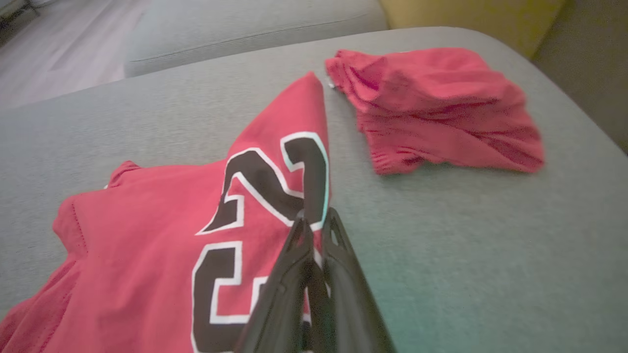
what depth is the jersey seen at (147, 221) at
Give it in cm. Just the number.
14.8
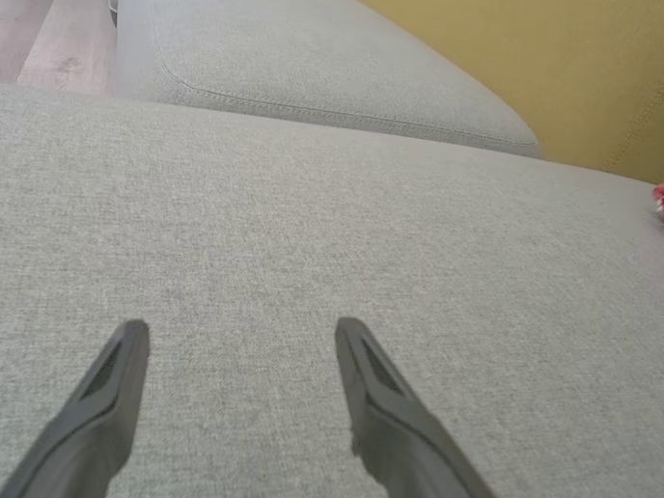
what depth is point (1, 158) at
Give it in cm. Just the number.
20.2
